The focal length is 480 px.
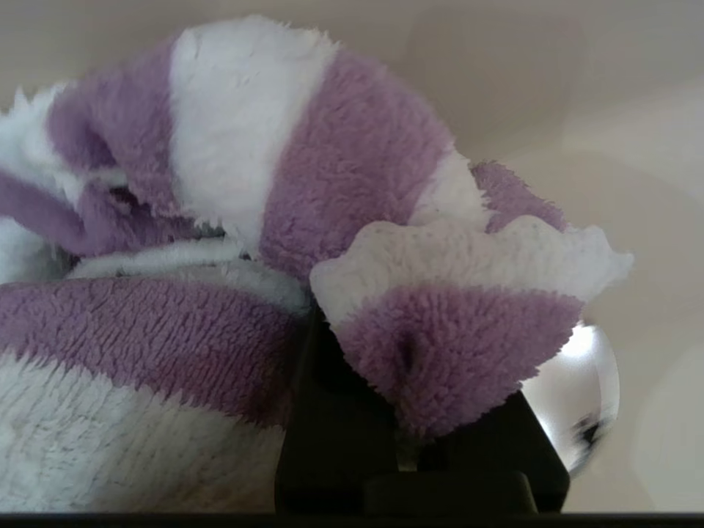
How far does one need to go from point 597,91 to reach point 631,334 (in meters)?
0.089

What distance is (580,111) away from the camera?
17.6 centimetres

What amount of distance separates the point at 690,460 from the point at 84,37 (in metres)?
0.233

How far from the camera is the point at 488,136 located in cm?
17.6

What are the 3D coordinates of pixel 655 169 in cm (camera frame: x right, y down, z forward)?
(11.1, -3.4, 17.5)

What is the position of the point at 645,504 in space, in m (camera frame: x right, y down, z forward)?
(0.102, 0.083, 0.165)

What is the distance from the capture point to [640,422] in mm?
168

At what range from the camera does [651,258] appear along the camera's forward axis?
173mm

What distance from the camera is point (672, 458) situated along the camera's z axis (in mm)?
165

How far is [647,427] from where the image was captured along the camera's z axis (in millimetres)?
167

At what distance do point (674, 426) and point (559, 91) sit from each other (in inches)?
4.94

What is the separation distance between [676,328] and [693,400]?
1.00 inches

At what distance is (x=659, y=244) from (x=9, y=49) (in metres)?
0.214

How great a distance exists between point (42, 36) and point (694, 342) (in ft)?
0.742

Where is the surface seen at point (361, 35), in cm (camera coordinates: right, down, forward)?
(0.3, -6.7, 14.0)

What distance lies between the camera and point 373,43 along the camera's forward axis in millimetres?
143

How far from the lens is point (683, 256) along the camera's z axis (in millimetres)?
172

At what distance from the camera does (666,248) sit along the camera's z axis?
17.3 cm
